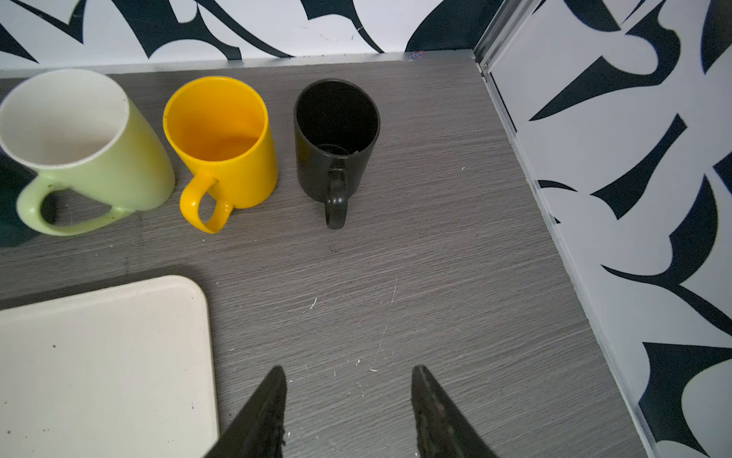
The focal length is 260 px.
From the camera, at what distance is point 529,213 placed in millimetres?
355

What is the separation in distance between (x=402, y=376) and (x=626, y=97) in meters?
0.401

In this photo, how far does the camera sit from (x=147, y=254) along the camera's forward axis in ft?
0.869

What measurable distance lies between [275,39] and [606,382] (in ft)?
1.949

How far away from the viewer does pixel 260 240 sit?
0.942 feet

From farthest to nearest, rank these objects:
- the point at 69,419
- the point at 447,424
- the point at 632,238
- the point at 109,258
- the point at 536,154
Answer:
the point at 536,154
the point at 632,238
the point at 109,258
the point at 69,419
the point at 447,424

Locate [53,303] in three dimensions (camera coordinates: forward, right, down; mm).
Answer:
(234, -270, 62)

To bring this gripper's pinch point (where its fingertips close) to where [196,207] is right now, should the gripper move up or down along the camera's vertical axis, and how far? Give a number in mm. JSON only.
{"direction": "up", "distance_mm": 69}

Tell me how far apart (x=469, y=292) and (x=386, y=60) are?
0.364 m

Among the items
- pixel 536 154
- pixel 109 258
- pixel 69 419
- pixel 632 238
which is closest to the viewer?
pixel 69 419

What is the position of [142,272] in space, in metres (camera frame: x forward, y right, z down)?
(0.259, -0.209, 0.038)

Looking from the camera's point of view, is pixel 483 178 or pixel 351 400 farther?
pixel 483 178

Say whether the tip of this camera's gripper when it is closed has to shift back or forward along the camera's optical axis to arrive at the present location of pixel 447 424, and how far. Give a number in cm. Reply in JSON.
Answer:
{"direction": "back", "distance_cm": 3.0}

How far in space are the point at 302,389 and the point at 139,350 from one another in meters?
0.155

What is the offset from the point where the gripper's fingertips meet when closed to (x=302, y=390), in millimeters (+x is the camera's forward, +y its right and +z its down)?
(157, -45, 95)

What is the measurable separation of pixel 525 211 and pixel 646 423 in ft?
0.977

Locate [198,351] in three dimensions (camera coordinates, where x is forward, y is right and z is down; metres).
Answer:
(0.245, -0.144, 0.107)

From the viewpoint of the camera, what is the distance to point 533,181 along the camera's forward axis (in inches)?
16.90

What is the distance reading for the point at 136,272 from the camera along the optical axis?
258 mm

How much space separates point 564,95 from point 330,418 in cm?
49.5

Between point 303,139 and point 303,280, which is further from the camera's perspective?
point 303,280

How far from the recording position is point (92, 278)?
0.251 metres

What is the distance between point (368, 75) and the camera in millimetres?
385

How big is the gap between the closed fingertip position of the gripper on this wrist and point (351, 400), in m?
0.193

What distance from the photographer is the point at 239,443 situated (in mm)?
60

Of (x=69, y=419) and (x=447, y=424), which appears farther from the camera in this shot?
(x=69, y=419)

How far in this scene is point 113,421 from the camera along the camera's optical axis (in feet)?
0.724
